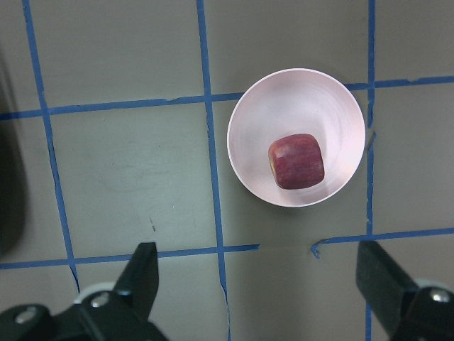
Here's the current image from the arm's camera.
Along the camera's axes (x right, y down, z forward), how many centimetres is the apple from the gripper's fingertips in x, in y, and in z? Make each value positive if it lies on that axis's positive side of the fingertips. Answer: (6.8, -5.8, 26.5)
